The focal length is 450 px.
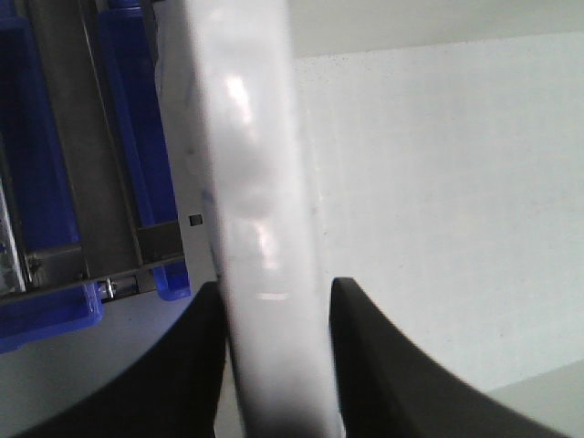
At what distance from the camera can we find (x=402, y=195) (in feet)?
1.01

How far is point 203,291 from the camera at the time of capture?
11.1 cm

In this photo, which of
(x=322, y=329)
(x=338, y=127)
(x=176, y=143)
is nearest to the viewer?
(x=322, y=329)

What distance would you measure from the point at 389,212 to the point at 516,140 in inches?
4.55

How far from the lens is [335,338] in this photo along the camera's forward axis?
8.7cm

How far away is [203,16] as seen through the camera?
0.252ft

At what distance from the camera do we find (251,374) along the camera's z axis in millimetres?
75

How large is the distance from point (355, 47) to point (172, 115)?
6.11 inches

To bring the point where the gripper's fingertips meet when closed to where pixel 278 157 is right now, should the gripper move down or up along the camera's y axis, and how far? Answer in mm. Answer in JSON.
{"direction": "up", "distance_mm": 38}

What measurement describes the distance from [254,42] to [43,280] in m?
0.33

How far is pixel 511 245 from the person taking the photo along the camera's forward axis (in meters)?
0.34

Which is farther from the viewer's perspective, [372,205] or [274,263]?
[372,205]

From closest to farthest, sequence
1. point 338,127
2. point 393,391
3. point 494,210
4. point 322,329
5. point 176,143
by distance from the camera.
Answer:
point 393,391, point 322,329, point 176,143, point 338,127, point 494,210

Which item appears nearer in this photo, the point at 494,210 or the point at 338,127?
the point at 338,127

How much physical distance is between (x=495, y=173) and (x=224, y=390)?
0.26m

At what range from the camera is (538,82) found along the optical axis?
0.33 meters

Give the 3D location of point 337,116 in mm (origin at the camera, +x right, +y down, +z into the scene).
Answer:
(37, -54, 290)

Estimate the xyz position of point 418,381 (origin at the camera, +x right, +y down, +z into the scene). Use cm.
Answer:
(2.2, 2.9, 7.2)

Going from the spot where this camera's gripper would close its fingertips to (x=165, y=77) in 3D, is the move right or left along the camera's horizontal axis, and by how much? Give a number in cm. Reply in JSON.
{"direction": "left", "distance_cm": 4.4}

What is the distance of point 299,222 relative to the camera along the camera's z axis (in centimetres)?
8.6

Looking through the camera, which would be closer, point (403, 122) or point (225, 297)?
point (225, 297)

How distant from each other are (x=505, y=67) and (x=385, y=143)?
112mm

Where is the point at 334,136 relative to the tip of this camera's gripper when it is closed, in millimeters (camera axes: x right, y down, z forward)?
(35, -71, 170)

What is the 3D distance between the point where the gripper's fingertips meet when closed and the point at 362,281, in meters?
0.19

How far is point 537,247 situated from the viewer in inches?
13.44

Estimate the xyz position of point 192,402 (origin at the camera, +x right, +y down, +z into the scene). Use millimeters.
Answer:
(-13, 30, 67)

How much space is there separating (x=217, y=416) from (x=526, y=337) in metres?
0.28
